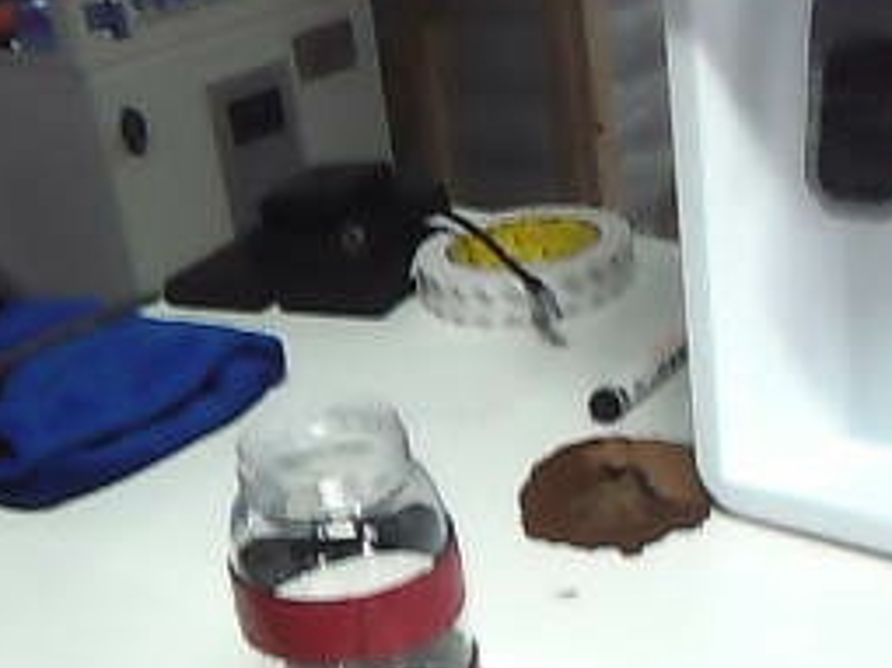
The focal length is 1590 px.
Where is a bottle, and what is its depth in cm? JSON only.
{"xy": [341, 533], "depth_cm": 40.8}
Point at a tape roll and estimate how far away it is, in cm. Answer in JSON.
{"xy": [575, 246], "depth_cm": 85.8}
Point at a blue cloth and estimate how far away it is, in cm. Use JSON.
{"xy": [131, 393], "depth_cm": 72.9}
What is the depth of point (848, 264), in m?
0.566
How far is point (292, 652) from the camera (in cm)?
41.6
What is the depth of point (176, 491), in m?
0.697
